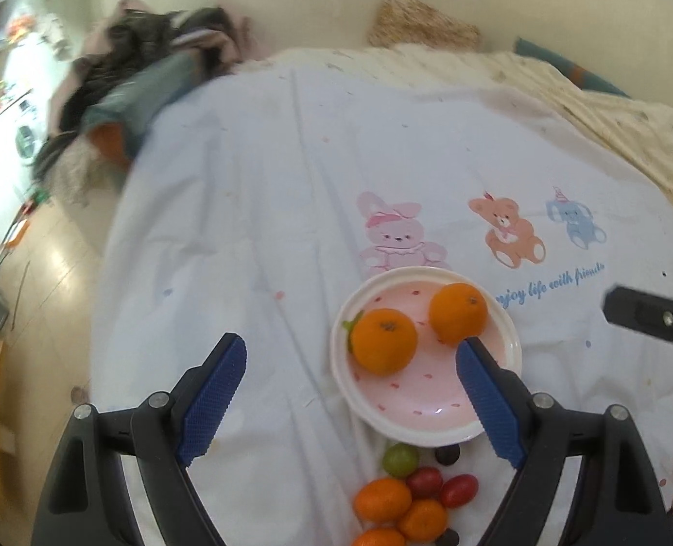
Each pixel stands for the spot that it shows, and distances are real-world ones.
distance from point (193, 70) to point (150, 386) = 0.684 metres
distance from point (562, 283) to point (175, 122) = 0.621 metres
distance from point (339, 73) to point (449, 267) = 0.650 metres
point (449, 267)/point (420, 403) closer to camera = point (420, 403)
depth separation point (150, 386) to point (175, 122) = 0.144 metres
